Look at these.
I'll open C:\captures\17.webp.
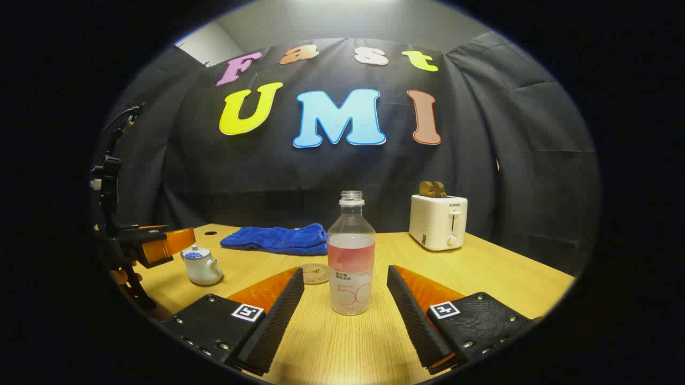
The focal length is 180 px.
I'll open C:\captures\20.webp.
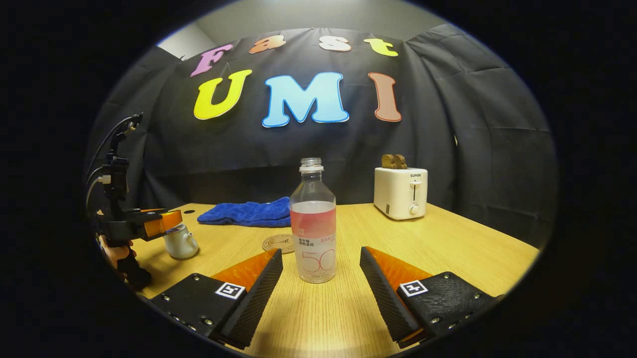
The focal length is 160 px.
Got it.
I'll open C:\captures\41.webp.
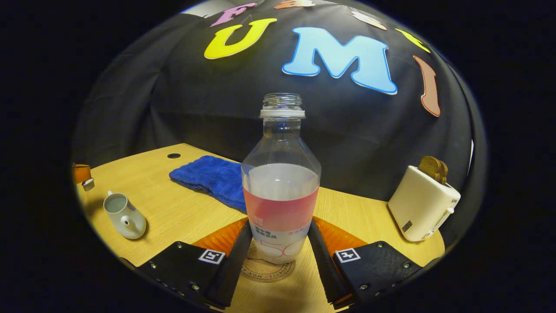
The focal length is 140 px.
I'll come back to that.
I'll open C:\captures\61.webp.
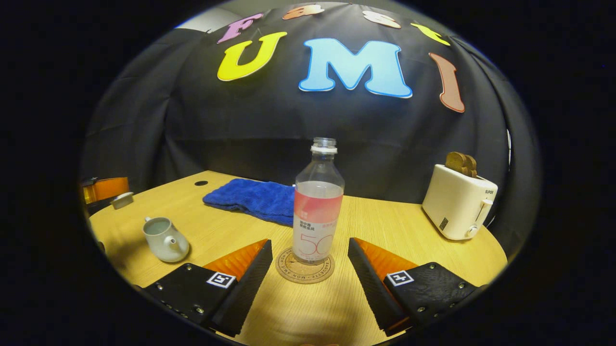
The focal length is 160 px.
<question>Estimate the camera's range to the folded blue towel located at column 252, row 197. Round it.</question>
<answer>34 centimetres</answer>
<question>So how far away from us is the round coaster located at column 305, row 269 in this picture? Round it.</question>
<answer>18 centimetres</answer>
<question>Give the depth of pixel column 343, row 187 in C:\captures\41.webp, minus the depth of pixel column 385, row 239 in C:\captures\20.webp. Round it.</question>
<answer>9 centimetres</answer>
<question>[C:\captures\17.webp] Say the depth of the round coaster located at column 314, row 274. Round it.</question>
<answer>31 centimetres</answer>
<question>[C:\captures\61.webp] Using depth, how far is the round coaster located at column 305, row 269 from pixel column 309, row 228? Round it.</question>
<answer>8 centimetres</answer>
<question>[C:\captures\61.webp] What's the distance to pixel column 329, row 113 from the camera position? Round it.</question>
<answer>41 centimetres</answer>
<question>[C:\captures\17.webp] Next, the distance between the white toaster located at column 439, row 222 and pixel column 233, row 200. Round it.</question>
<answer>76 centimetres</answer>
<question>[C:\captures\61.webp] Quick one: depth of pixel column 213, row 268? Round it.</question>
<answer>8 centimetres</answer>
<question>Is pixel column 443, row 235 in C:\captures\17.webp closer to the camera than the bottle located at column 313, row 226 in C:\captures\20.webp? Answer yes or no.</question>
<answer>no</answer>
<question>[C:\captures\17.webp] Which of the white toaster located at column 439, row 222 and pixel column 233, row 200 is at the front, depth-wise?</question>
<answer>the white toaster located at column 439, row 222</answer>
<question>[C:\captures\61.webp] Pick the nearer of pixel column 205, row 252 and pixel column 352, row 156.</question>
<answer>pixel column 205, row 252</answer>
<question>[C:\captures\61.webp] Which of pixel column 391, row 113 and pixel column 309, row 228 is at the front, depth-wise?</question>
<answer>pixel column 309, row 228</answer>
